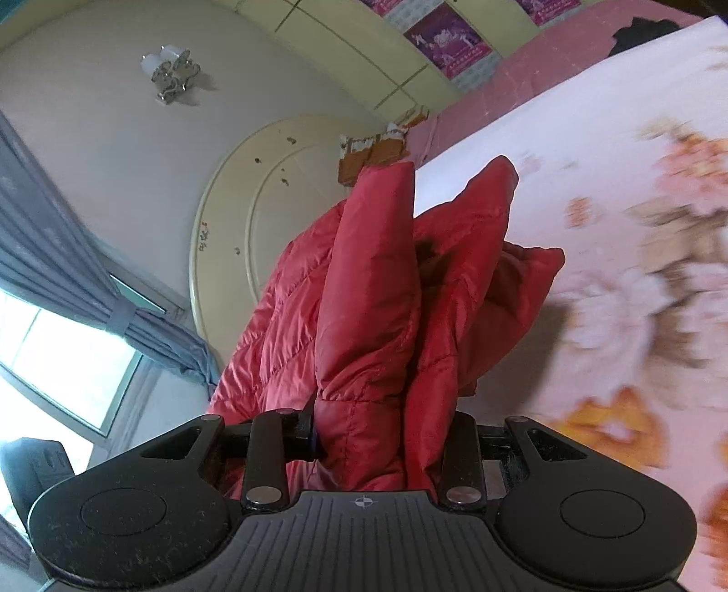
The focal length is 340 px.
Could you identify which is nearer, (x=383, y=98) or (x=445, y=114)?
(x=445, y=114)

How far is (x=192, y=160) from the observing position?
119.0 cm

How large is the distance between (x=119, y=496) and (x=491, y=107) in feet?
4.953

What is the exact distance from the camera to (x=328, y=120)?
1717 millimetres

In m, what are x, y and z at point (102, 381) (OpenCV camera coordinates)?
(-0.858, 0.220, 0.847)

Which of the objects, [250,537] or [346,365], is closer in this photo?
[250,537]

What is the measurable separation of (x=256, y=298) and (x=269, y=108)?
1100 mm

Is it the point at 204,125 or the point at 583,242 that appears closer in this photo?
the point at 583,242

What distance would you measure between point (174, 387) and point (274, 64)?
6.178 feet

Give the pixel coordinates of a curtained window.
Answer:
(58, 354)

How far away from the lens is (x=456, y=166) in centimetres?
43.9

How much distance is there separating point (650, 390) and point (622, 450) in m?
0.036

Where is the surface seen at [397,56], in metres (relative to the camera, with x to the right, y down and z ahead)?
(0.214, -1.682, 1.743)

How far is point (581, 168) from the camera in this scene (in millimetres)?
254

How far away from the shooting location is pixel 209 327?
103.3cm

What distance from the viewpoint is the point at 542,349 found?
8.25 inches

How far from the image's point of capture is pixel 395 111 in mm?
2089

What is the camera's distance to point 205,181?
1.216 m
